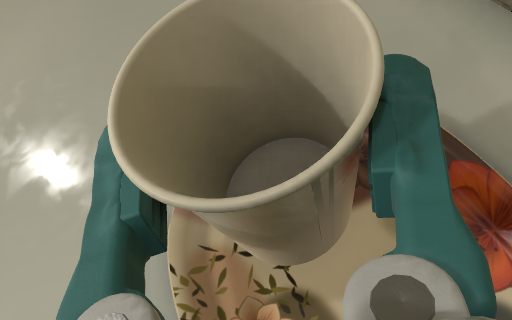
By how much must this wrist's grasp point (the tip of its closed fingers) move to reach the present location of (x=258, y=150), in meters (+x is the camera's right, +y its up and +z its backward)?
(0.000, -0.009, -0.049)

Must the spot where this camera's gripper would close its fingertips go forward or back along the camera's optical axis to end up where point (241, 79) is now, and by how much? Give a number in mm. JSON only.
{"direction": "forward", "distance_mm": 23}

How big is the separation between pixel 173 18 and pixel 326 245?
0.088 meters

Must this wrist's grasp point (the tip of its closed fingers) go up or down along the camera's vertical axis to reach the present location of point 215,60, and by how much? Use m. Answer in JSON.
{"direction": "up", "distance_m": 0.020}

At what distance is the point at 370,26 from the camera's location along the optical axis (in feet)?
0.319

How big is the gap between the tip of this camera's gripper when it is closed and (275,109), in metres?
0.037

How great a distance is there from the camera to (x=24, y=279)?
24.0 cm

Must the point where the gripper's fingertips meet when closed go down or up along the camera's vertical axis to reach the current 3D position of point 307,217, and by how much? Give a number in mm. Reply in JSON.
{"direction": "down", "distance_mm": 27}

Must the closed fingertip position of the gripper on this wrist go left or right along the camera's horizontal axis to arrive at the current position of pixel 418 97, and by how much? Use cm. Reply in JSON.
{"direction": "right", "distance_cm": 3.7}

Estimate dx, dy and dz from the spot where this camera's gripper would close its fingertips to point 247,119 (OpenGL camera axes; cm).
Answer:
(-0.4, 0.3, -3.6)

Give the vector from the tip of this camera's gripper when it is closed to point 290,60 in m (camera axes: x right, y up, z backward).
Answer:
(0.011, 0.021, -0.015)

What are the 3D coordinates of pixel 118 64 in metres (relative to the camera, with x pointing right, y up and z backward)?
(-0.106, 0.074, -0.318)

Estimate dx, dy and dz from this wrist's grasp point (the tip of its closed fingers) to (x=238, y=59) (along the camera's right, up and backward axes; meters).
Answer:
(-0.007, 0.021, -0.016)

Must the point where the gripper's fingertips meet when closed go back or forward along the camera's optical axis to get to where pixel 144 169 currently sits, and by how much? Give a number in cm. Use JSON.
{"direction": "back", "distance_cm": 2.1}

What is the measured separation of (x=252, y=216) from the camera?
95 millimetres

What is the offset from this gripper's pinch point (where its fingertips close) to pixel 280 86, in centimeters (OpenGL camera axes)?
(0.8, 1.4, -2.6)

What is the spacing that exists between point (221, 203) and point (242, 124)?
0.080 meters

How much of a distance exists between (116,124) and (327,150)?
88 millimetres

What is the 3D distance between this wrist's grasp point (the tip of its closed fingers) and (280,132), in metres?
0.047

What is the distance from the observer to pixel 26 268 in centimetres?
24.3
